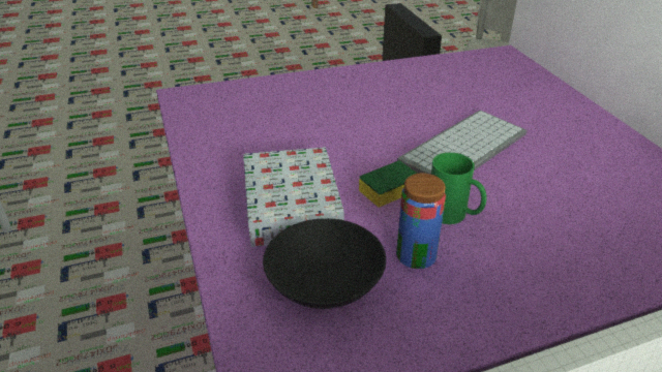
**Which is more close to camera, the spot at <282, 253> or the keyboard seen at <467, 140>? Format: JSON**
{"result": "spot at <282, 253>"}

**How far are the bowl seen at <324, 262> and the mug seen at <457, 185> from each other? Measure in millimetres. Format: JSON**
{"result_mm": 262}

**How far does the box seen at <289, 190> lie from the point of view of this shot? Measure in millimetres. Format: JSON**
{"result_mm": 1007}

